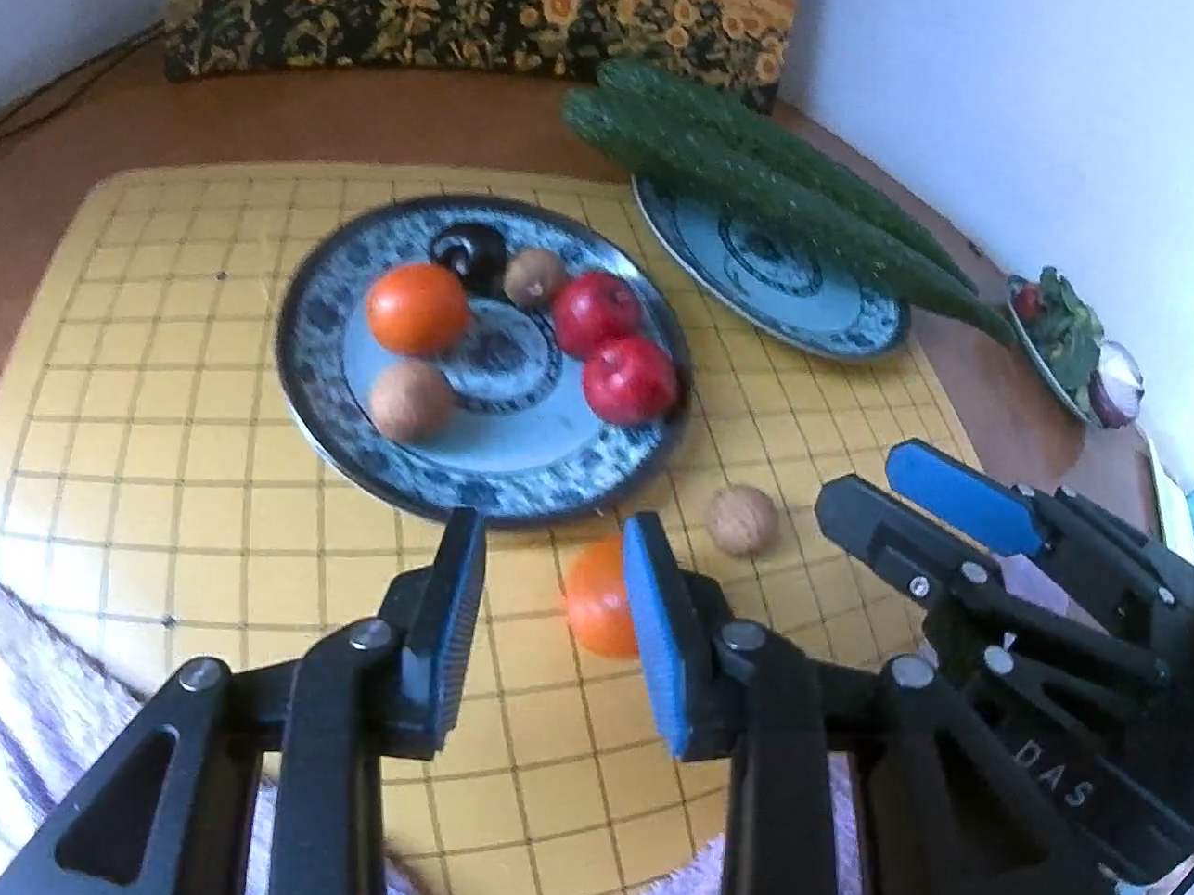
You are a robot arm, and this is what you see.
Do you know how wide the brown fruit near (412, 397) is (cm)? 2.5 cm
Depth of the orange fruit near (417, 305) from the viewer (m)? 0.175 m
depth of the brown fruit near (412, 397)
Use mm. 161 mm
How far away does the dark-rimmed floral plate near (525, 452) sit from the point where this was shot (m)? 0.184 m
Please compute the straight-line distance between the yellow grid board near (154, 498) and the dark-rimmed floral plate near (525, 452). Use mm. 123 mm
